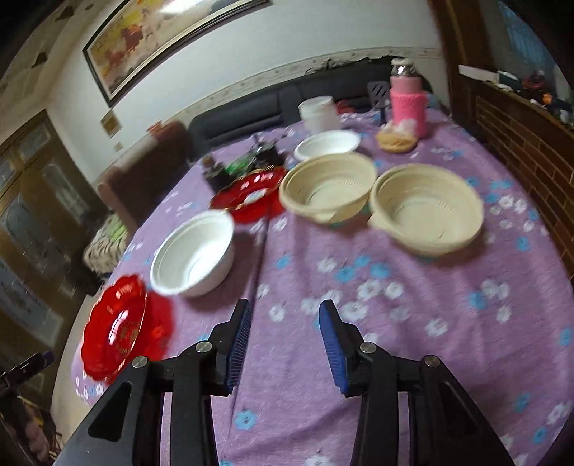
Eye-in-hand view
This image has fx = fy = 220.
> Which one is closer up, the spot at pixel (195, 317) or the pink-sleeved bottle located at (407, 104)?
the spot at pixel (195, 317)
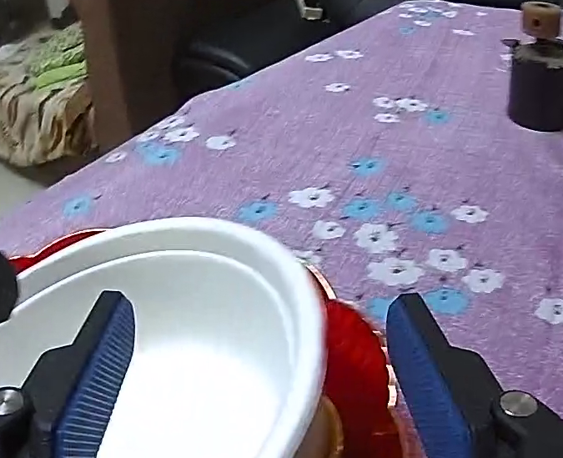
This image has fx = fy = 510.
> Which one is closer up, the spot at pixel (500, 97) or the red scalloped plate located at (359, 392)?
the red scalloped plate located at (359, 392)
